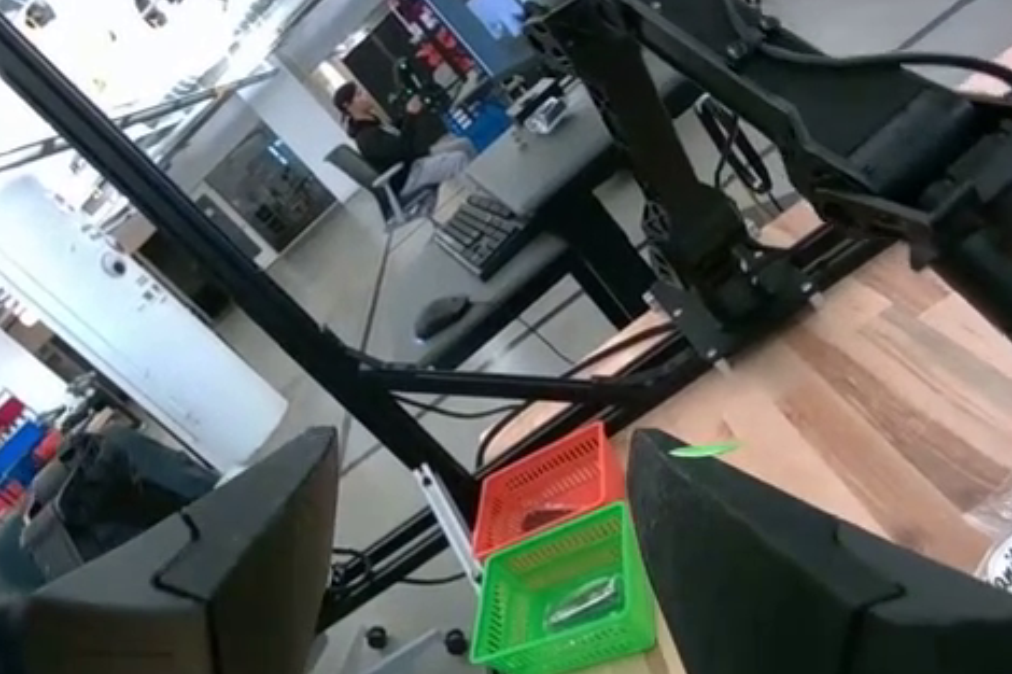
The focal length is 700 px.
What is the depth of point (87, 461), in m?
1.787
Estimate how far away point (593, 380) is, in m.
0.755
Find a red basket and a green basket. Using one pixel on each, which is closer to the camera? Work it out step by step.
Red basket: pixel (563, 481), depth ≈ 71.9 cm
Green basket: pixel (582, 550), depth ≈ 62.0 cm
Comparison: 62.0 < 71.9
Closer to the camera: green basket
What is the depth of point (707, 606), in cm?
8.2
